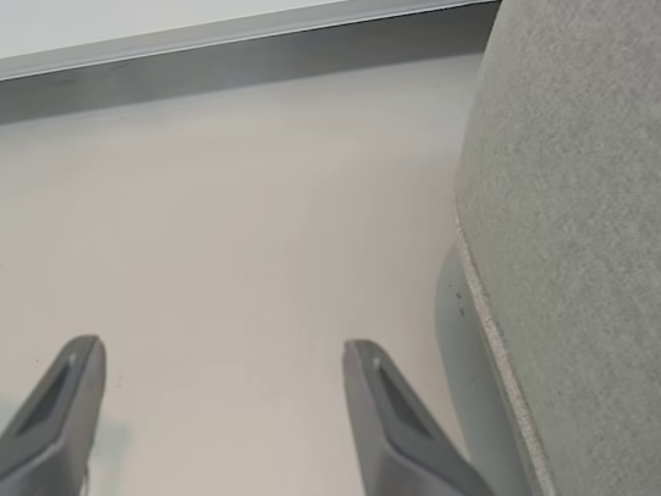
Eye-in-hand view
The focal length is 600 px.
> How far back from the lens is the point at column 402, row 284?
approx. 0.440 metres
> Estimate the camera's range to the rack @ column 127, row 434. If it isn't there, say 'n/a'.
n/a
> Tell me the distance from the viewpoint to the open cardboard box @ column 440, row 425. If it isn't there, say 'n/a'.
n/a
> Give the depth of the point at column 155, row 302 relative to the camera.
approx. 0.431 metres
